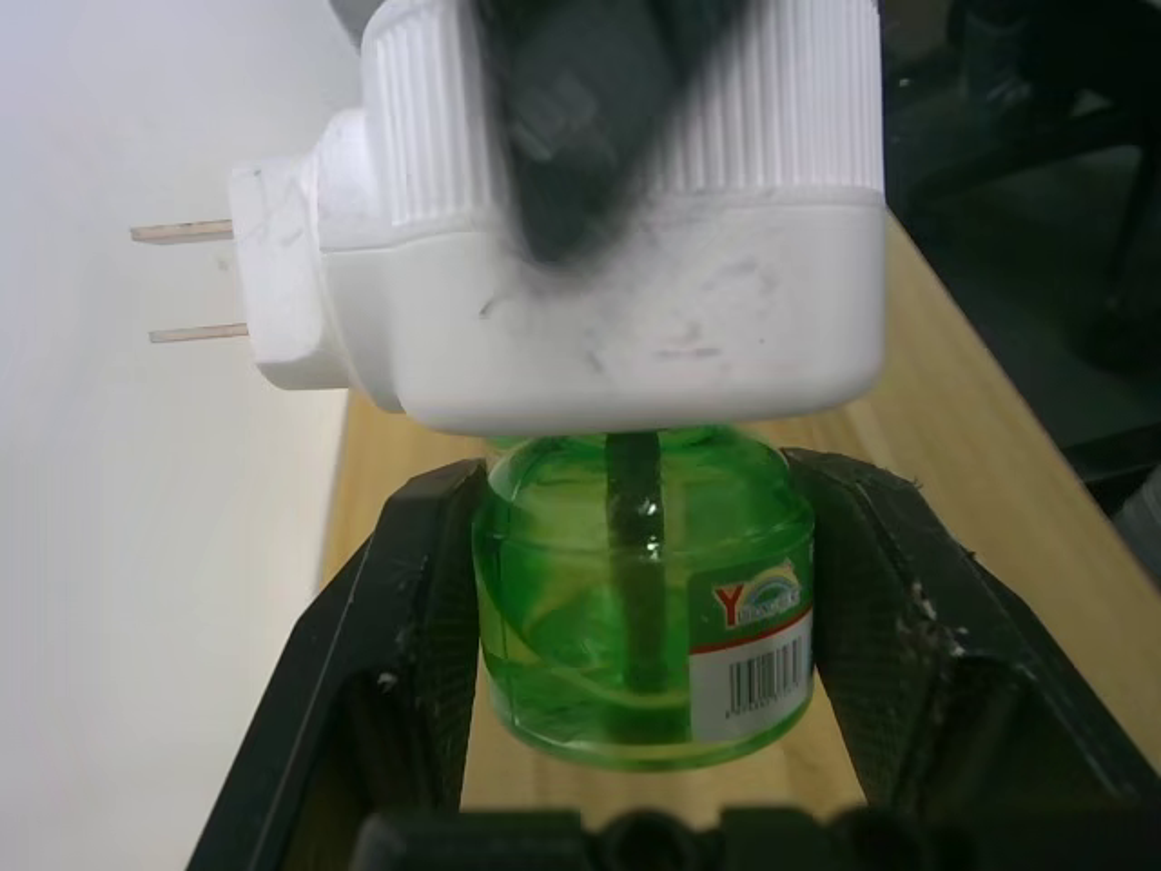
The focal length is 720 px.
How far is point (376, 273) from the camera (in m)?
0.064
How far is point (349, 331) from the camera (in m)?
0.068
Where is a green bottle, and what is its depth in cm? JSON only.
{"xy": [643, 557], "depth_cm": 7.4}
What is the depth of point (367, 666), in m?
0.061
